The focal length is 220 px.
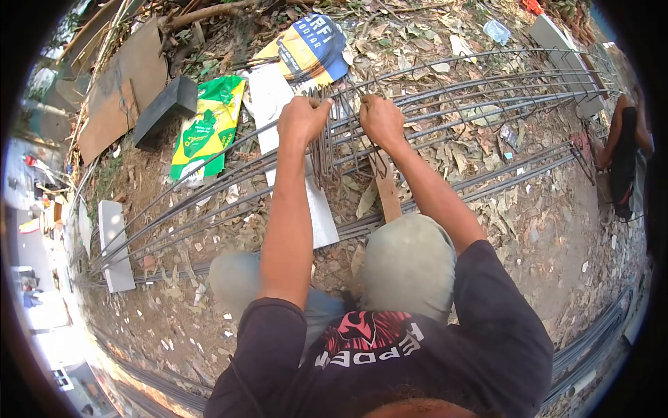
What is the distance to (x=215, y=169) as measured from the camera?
2.259 feet

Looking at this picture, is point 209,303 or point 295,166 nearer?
point 295,166

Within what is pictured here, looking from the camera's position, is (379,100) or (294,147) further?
(379,100)

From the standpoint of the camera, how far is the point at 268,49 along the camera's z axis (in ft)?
2.331

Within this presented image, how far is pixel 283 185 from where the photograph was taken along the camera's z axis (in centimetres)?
32.2

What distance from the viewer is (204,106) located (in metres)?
0.762

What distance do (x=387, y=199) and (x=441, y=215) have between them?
0.283 m

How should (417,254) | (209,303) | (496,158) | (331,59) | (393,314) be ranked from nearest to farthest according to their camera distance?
(417,254)
(393,314)
(496,158)
(331,59)
(209,303)

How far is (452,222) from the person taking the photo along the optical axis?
1.024 ft

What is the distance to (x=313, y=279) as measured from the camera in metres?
0.682

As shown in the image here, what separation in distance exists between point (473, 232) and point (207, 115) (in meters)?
1.038

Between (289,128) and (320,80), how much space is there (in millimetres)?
495

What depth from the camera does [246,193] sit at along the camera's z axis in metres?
0.746

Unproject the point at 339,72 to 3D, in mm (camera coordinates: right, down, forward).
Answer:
(23, -483, 672)

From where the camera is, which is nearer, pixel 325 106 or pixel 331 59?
pixel 325 106

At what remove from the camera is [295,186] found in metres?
0.330

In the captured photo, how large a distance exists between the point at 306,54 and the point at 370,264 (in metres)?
0.822

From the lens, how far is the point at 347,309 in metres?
0.473

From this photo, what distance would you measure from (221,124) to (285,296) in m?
0.756

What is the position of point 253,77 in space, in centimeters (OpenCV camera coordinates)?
(-26.0, -41.6, 57.3)

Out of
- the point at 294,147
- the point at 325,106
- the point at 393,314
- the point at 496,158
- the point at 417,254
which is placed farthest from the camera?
the point at 496,158

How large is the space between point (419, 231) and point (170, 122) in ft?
3.931

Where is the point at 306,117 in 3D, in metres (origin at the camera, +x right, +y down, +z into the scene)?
(-0.043, -0.143, 0.326)
